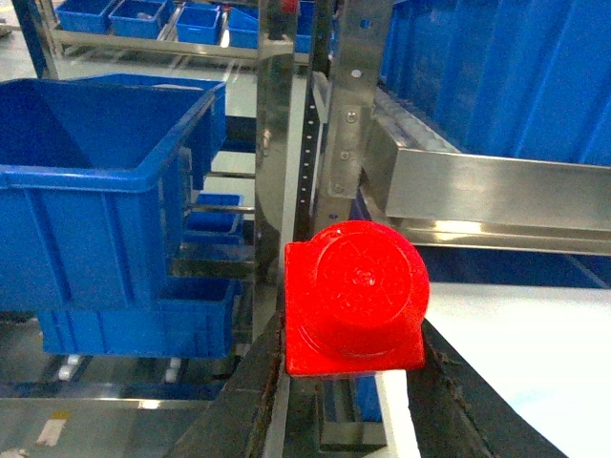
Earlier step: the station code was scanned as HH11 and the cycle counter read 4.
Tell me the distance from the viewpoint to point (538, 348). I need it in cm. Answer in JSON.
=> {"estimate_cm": 40.9}
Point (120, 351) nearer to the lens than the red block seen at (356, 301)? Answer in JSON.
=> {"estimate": false}
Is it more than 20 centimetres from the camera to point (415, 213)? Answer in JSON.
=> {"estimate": true}
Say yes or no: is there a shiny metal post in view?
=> Yes, there is.
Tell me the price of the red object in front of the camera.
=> Can't tell from the photo.
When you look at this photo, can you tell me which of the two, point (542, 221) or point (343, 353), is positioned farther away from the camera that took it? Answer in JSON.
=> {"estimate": "point (542, 221)"}
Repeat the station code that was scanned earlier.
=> The station code scanned earlier was HH11.
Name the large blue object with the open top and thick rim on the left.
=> It is a blue plastic bin.
